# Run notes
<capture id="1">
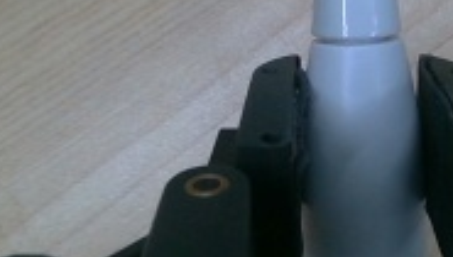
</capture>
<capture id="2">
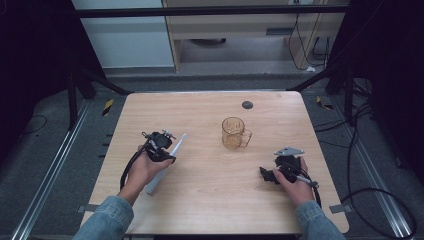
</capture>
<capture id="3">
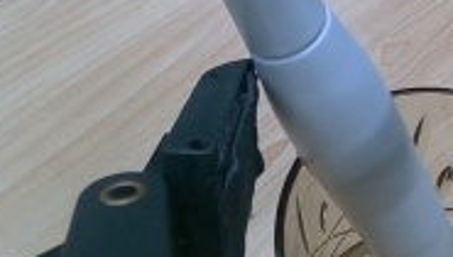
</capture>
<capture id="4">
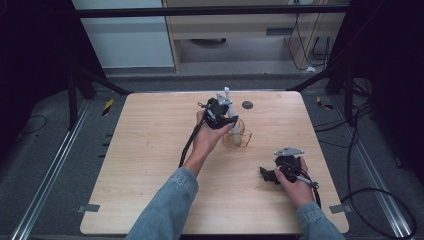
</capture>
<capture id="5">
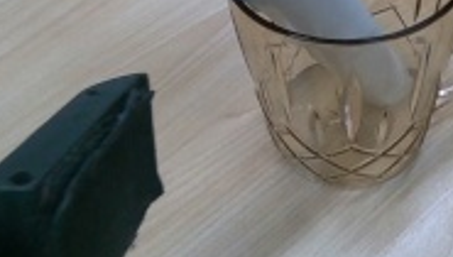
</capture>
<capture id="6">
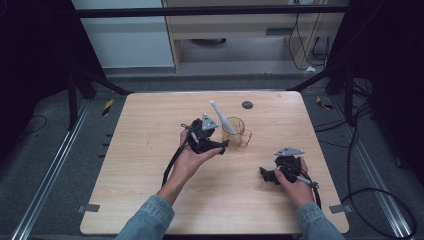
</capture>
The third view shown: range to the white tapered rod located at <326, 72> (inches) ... 3.4
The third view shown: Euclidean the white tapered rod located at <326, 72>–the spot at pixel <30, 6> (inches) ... 10.7
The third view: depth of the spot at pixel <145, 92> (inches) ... 10.8
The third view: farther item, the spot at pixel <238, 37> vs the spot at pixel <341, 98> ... spot at pixel <238, 37>
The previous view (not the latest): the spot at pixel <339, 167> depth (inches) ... 8.1
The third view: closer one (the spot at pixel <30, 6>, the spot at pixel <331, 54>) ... spot at pixel <331, 54>
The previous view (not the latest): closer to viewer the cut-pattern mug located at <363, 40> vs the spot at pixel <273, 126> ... cut-pattern mug located at <363, 40>
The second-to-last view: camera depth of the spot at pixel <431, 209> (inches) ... 8.1
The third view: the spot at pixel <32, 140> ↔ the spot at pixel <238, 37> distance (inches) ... 4.4
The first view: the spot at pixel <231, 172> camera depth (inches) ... 3.0
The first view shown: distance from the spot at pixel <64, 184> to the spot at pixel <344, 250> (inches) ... 3.8
